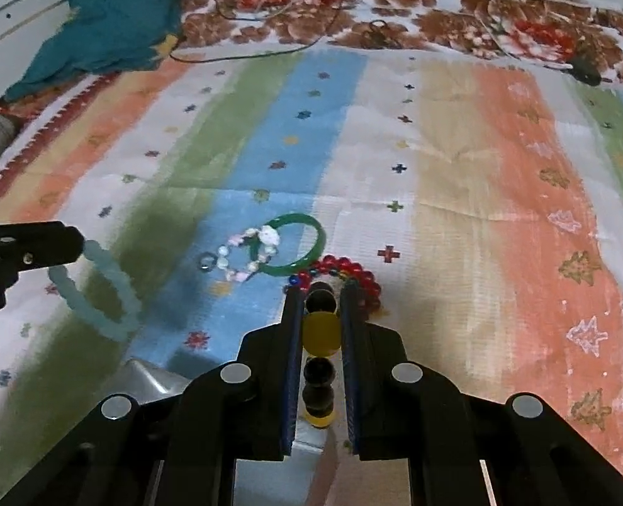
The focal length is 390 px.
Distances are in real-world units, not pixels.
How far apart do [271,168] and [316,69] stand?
266 millimetres

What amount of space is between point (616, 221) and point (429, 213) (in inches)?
9.00

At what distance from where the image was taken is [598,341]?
261mm

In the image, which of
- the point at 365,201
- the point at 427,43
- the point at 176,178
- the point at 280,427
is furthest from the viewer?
the point at 427,43

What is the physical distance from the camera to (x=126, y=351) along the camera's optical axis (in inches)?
11.92

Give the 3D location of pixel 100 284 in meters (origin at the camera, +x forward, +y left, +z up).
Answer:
(0.351, 0.213, -0.036)

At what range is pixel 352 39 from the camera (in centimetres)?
68.3

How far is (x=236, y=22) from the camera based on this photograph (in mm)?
781

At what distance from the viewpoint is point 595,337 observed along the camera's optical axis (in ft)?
0.865

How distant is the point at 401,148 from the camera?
442mm

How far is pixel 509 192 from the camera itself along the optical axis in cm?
37.6

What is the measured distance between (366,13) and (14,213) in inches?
31.18

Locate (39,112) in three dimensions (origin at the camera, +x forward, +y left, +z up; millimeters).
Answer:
(639, 588, 277)

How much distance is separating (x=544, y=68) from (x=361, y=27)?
385 mm

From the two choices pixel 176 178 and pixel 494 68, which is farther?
pixel 494 68

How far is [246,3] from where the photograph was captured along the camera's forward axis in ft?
2.715

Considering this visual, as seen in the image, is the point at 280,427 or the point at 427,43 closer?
the point at 280,427
